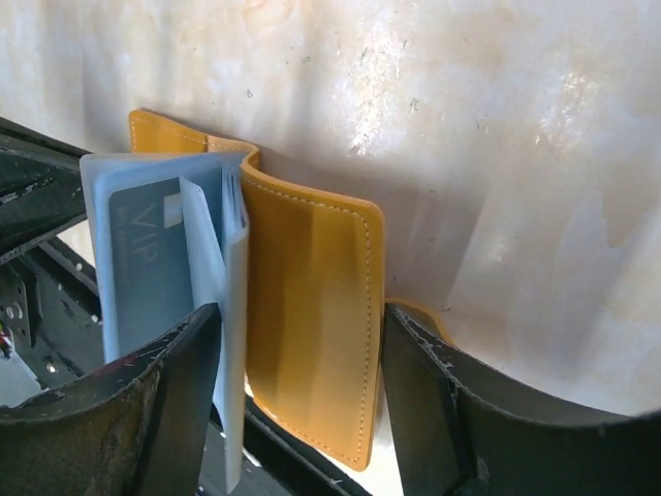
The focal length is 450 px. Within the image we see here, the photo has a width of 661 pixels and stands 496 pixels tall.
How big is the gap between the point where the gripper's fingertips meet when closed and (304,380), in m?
0.03

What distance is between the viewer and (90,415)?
0.197 feet

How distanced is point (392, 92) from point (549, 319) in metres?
0.08

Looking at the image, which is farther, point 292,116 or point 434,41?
point 292,116

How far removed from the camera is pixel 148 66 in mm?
192

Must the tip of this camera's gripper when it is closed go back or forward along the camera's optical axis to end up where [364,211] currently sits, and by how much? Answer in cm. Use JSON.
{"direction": "back", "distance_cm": 2.7}

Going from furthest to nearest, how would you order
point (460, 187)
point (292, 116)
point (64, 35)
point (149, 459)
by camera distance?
point (64, 35), point (292, 116), point (460, 187), point (149, 459)

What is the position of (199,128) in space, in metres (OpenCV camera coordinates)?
(-0.055, -0.050, 0.184)

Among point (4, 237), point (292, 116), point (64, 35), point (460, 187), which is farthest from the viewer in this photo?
point (64, 35)

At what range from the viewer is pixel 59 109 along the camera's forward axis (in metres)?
0.24

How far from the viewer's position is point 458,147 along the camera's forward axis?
12.6 cm

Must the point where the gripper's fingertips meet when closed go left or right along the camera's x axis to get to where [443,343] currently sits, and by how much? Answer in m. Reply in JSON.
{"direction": "right", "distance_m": 0.037}

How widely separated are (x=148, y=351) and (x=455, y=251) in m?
0.09

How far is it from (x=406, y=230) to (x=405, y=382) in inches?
1.98

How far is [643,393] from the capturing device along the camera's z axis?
0.379ft

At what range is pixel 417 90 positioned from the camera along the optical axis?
0.13 m

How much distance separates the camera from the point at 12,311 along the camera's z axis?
13.70 inches

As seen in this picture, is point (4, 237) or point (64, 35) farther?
point (64, 35)

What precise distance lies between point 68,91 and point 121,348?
0.17 meters

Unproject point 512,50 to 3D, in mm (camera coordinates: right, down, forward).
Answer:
(45, -49, 112)

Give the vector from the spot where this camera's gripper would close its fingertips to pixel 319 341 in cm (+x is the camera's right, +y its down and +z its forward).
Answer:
(0.7, 0.9, -0.1)

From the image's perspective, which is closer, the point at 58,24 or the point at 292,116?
the point at 292,116

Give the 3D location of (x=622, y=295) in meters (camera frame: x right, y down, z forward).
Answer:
(0.072, 0.012, 0.113)

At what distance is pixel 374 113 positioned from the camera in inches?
5.43

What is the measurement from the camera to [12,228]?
0.19m

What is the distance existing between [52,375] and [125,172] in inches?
11.68

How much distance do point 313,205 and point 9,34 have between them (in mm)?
255
